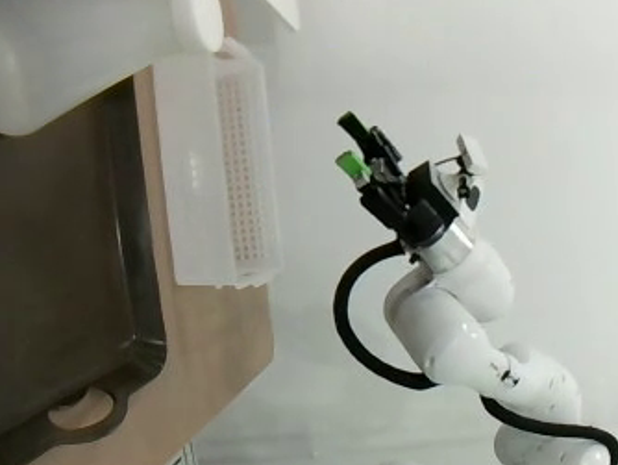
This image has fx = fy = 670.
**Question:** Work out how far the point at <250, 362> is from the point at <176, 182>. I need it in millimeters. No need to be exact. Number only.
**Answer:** 344

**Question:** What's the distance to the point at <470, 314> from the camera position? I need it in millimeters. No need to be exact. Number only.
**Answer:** 857

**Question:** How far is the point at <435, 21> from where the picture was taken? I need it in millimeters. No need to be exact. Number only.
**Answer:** 1571

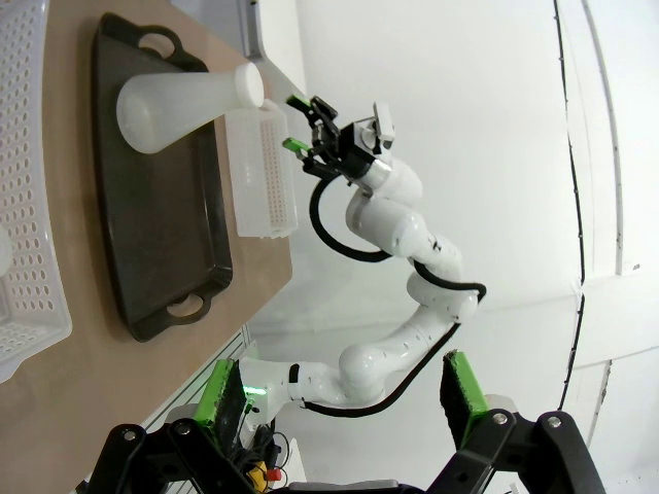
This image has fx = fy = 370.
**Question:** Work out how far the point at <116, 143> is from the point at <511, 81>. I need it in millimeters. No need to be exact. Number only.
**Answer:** 1617

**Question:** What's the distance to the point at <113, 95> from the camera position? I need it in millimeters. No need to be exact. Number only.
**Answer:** 371

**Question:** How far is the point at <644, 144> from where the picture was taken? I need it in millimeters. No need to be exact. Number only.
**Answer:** 1372

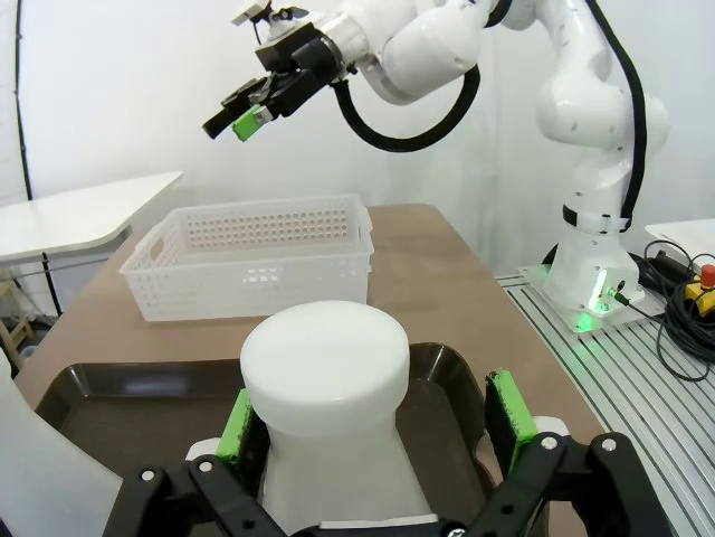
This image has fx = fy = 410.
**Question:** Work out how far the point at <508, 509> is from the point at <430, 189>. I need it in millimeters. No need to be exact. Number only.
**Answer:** 1409

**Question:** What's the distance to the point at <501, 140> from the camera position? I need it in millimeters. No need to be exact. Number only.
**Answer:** 1373

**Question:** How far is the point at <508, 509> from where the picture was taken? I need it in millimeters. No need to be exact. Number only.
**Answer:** 75

